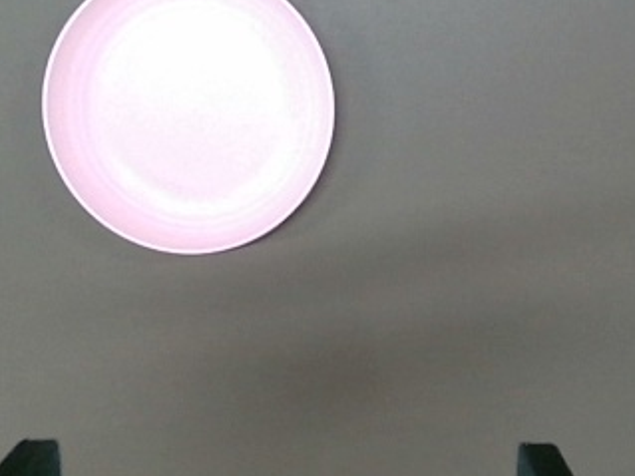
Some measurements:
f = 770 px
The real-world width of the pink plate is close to 0.195 metres.
